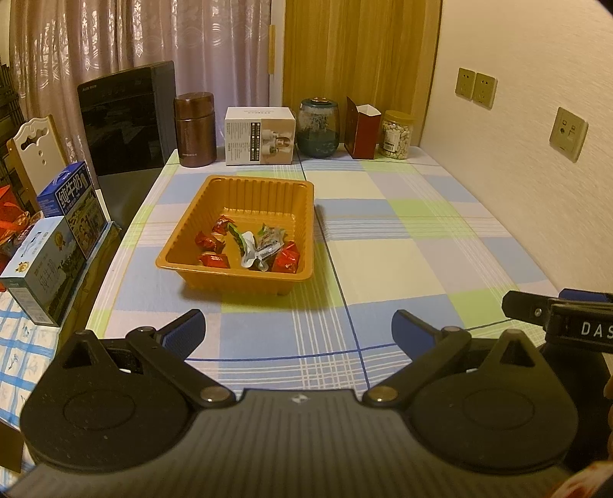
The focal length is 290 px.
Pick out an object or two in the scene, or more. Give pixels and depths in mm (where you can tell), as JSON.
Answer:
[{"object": "red carton", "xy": [362, 129], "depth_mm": 750}, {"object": "brown flask", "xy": [194, 130], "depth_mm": 677}, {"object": "glass jar", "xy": [319, 129]}, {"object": "orange plastic tray", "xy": [253, 187], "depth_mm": 558}, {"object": "white box", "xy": [260, 136], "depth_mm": 706}]

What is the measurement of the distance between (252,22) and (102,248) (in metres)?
1.37

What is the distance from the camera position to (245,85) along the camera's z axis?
1477 mm

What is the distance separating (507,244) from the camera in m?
0.53

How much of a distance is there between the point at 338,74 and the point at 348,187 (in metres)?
0.39

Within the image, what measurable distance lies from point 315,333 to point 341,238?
214 millimetres

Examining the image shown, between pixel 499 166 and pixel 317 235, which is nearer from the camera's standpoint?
pixel 317 235

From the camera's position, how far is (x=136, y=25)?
1.07 m

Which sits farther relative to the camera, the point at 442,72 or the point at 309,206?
the point at 442,72

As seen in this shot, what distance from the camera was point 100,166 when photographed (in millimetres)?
880

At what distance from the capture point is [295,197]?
564mm

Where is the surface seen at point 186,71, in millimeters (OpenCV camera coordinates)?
(-644, -993, 1352)

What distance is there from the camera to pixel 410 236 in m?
0.54

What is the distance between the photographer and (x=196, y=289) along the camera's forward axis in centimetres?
40.9

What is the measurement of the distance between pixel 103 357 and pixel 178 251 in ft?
1.17

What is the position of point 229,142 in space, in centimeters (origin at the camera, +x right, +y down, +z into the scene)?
(-17.8, -26.0, 70.2)

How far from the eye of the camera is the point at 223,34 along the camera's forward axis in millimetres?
1239

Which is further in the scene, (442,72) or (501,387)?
(442,72)
